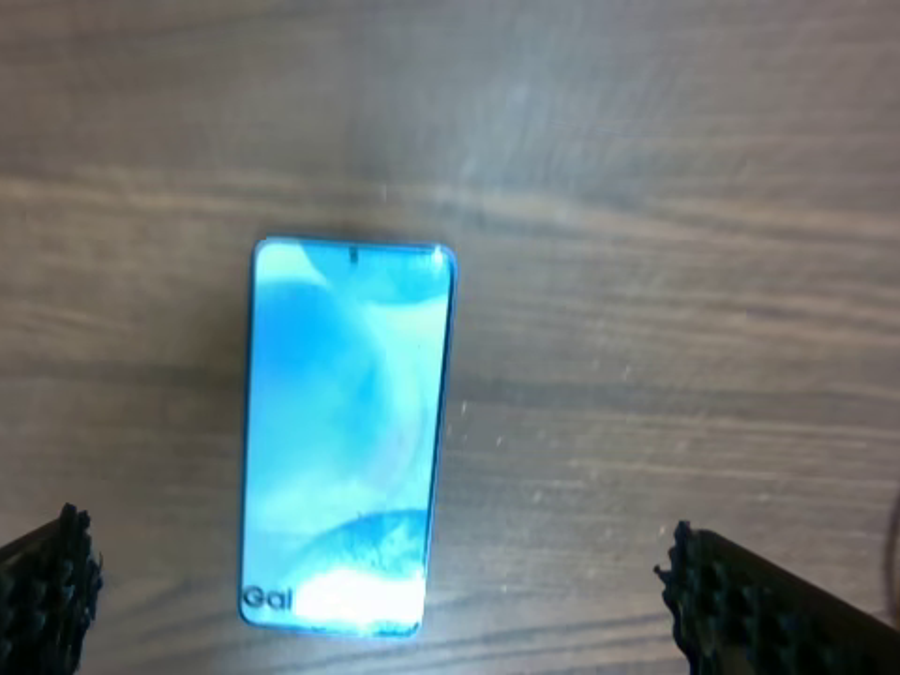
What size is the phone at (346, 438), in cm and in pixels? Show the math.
Physical size: about 15.5 cm
Opposite edges: (338, 632), (355, 242)
Size in the image = sqrt((355 - 338)^2 + (632 - 242)^2) = 390 px
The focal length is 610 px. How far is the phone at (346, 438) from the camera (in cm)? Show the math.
Depth = focal length * physical size / size in the image = 610 * 15.5 / 390 = 24.2 cm
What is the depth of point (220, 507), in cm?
24.5
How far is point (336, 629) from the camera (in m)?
0.246
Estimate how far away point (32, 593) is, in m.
0.079
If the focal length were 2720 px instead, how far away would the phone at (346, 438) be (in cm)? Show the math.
Depth = focal length * physical size / size in the image = 2720 * 15.5 / 390 = 108.1 cm
